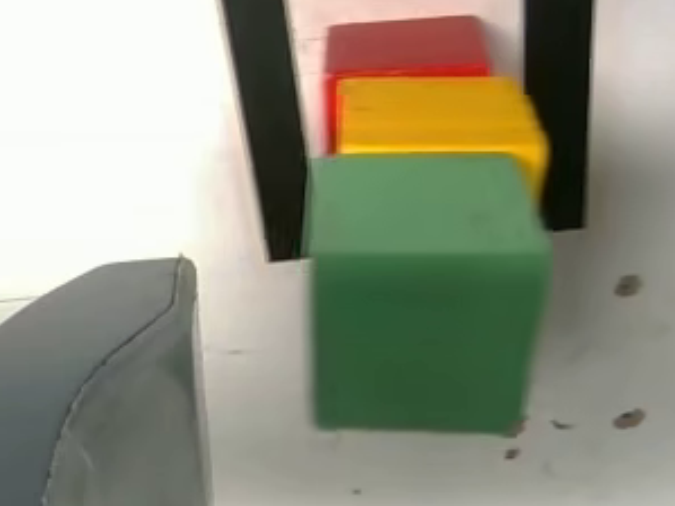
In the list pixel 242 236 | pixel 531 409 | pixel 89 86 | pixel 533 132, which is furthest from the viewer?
pixel 531 409

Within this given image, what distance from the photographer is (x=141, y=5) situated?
25.0cm

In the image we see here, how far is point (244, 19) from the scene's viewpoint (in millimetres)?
253

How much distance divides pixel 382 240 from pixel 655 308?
0.585 feet

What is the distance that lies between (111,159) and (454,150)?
131mm

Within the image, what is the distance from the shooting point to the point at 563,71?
26.2cm

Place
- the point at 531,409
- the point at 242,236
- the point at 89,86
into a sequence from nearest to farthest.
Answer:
the point at 89,86, the point at 242,236, the point at 531,409

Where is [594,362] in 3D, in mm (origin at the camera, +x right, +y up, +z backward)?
(85, -38, -312)

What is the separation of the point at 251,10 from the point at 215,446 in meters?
0.16

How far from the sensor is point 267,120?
0.27 metres

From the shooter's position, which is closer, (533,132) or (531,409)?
(533,132)

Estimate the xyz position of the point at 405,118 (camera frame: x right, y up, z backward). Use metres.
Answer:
(0.013, 0.028, -0.195)

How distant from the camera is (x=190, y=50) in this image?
0.842 feet

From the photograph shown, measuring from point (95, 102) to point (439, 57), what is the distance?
10.3cm

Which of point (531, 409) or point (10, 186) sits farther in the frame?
point (531, 409)

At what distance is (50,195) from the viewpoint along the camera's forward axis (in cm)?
27.8

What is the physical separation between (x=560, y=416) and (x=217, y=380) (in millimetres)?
122

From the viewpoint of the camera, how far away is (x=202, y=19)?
0.25 metres

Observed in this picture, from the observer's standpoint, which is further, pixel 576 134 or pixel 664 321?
pixel 664 321

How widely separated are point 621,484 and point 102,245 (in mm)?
209

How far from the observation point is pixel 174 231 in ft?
0.94

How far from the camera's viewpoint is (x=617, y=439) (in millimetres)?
329

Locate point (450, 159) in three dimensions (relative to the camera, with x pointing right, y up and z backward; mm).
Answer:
(21, 17, -177)
